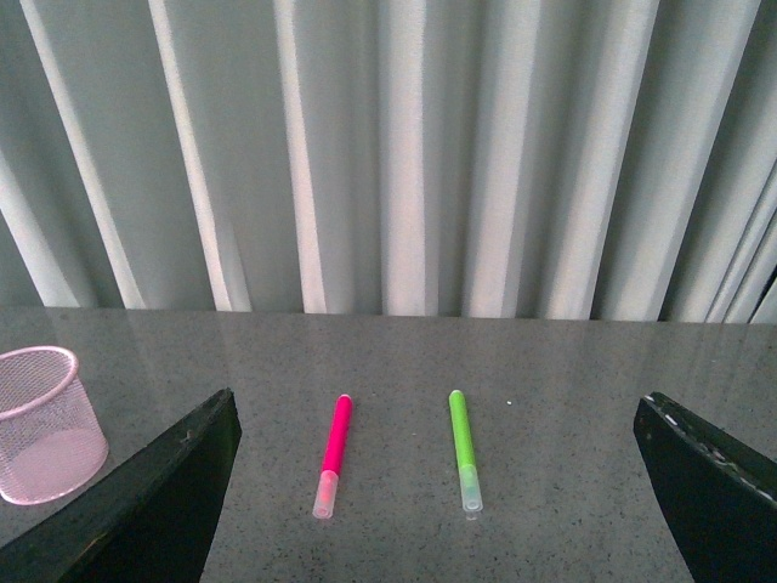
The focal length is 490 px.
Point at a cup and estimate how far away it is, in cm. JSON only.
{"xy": [45, 423], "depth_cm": 36.5}
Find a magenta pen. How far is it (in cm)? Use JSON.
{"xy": [334, 453], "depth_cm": 42.7}
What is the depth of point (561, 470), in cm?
42.2
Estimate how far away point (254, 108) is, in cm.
56.5
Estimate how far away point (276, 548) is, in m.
0.361
